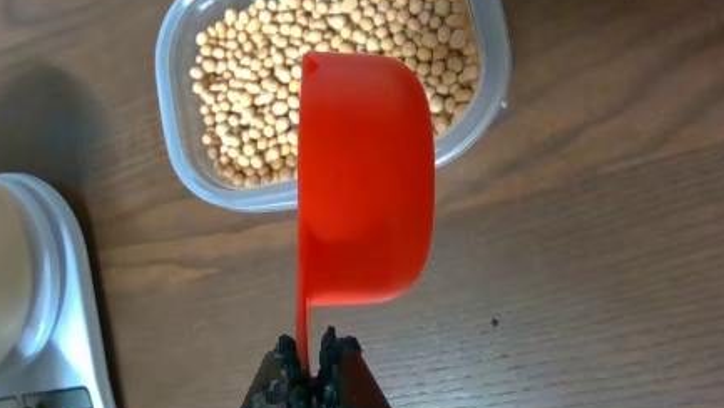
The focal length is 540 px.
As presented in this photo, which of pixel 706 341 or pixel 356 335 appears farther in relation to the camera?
pixel 356 335

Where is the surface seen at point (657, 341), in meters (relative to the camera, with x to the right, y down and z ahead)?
(0.128, 0.060, 0.254)

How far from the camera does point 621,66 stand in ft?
0.855

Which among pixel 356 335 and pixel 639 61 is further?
pixel 356 335

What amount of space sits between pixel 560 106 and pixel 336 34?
4.39 inches

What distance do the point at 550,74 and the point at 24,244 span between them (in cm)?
31.8

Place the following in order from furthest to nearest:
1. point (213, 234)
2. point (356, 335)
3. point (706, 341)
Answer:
point (213, 234) → point (356, 335) → point (706, 341)

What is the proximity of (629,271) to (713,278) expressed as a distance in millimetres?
31

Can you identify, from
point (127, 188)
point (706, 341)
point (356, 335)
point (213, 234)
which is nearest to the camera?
point (706, 341)

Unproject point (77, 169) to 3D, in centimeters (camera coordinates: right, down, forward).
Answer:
(-20.7, -2.5, 37.3)

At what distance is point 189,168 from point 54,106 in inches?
8.07

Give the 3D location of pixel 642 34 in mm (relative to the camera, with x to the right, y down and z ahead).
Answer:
(125, -77, 258)

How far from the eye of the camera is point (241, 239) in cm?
32.5

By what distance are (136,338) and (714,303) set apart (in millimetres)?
322

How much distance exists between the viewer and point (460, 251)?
28.2 centimetres

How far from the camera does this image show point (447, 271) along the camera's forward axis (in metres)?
0.284

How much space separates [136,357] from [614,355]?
0.283 metres

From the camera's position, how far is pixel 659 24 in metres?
0.256

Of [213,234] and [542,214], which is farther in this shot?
[213,234]

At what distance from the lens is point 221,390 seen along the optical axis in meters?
0.329

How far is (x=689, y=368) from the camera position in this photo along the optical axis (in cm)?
25.0

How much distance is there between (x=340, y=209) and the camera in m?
0.096

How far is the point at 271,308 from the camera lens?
1.043ft
